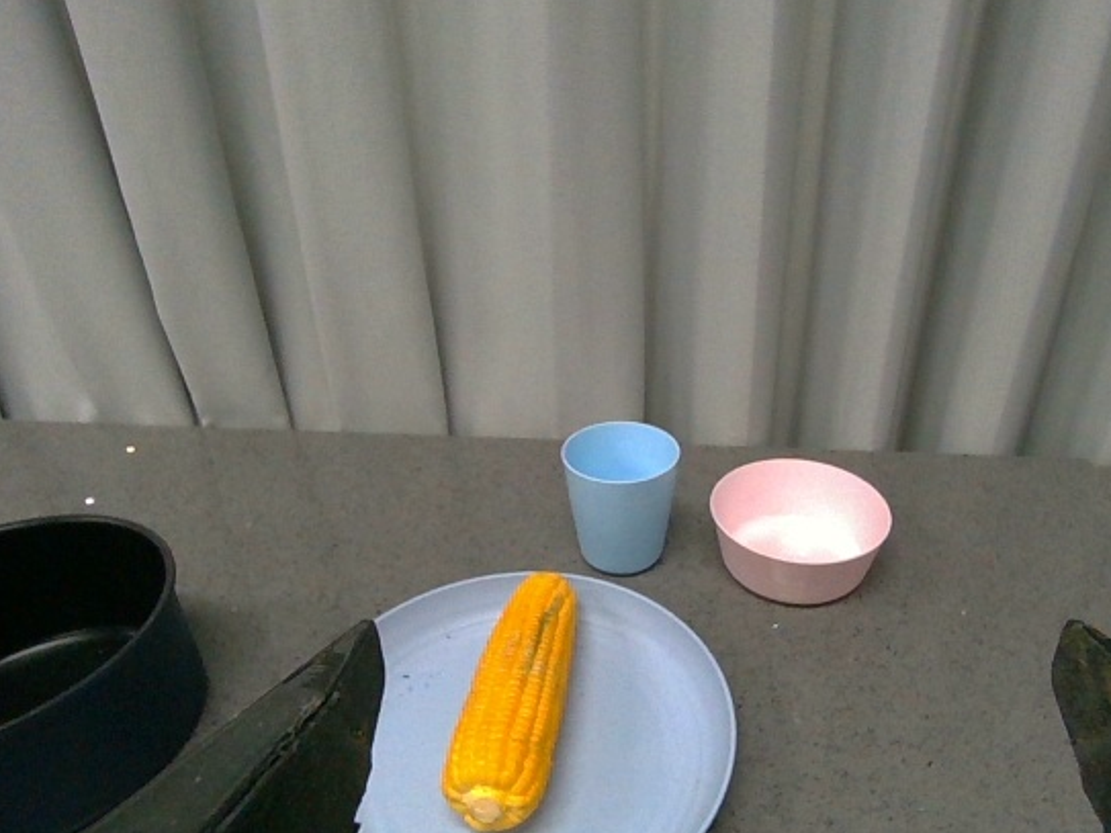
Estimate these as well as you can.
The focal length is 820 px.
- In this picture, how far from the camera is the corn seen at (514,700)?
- 391 mm.
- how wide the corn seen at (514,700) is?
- 49 mm.
